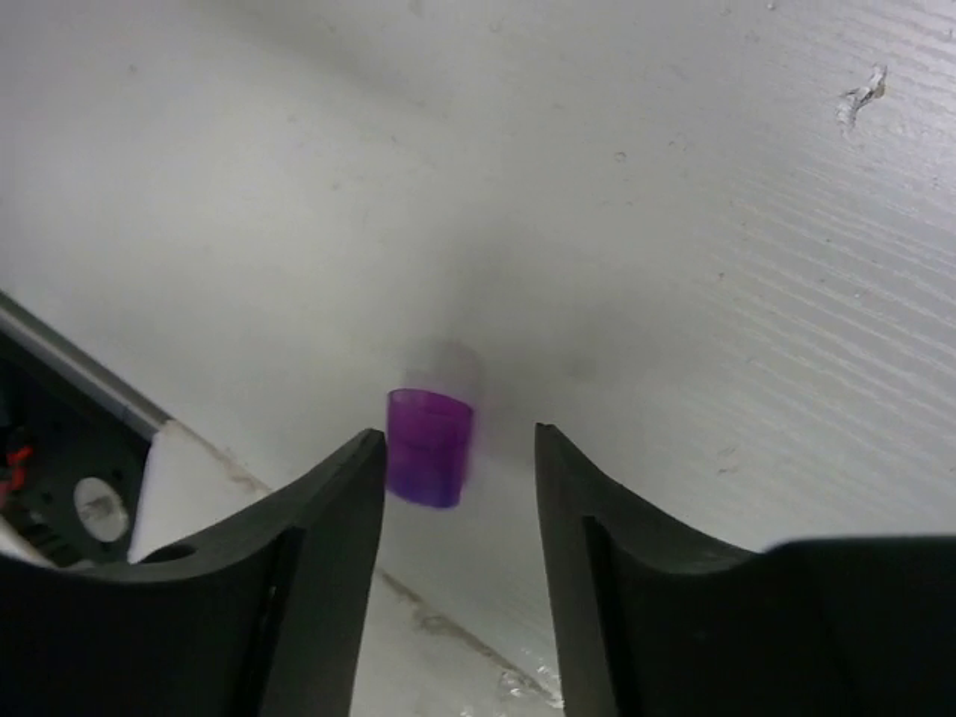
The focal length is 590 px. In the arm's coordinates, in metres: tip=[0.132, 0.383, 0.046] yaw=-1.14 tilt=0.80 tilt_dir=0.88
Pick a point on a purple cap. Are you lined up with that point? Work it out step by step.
Purple cap: at (429, 424)
Going straight down, the gripper lands at: (500, 414)
Offset right in the image ≈ -0.016 m
Offset up in the image ≈ -0.001 m
Image right, in the arm's axes = (cos(yaw), sin(yaw)) = (cos(-1.14), sin(-1.14)) = (0.418, -0.909)
Image up, in the arm's axes = (-sin(yaw), cos(yaw)) = (0.909, 0.418)
Move = offset right · image right + offset up · image up = -0.016 · (0.418, -0.909) + (-0.001) · (0.909, 0.418) = (-0.008, 0.014) m
Goal = tip + move = (0.132, 0.383) + (-0.008, 0.014) = (0.124, 0.397) m
Length of the move = √((-0.008)² + 0.014²) = 0.016 m
Lined up (within 0.02 m)? 0.016 < 0.02, so yes
